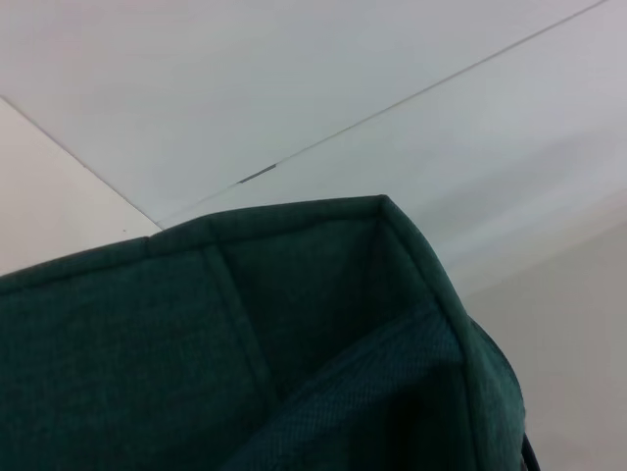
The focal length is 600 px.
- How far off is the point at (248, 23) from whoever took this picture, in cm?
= 44.3
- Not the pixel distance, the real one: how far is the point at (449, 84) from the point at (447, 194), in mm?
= 281
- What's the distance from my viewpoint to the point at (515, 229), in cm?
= 118.3
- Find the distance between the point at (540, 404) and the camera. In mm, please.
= 1536
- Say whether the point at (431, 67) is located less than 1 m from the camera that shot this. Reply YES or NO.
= YES.
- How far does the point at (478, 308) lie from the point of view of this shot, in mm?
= 1600
